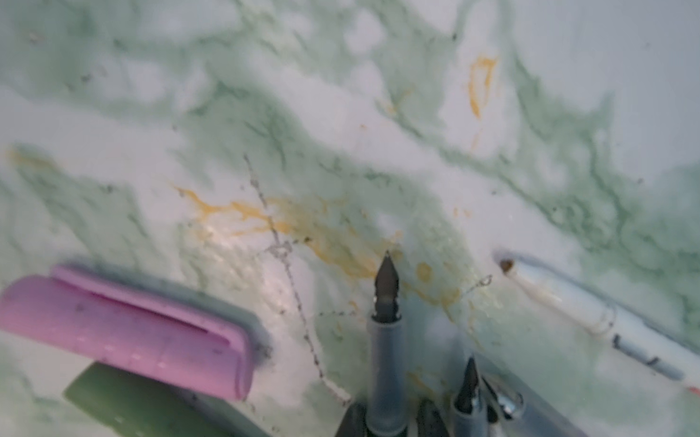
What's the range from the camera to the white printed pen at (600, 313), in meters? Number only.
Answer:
0.075
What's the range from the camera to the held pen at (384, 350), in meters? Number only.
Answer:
0.081
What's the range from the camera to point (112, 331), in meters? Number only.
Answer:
0.082
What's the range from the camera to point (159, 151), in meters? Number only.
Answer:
0.082
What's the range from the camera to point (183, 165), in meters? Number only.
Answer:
0.083
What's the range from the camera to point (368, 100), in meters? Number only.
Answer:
0.077
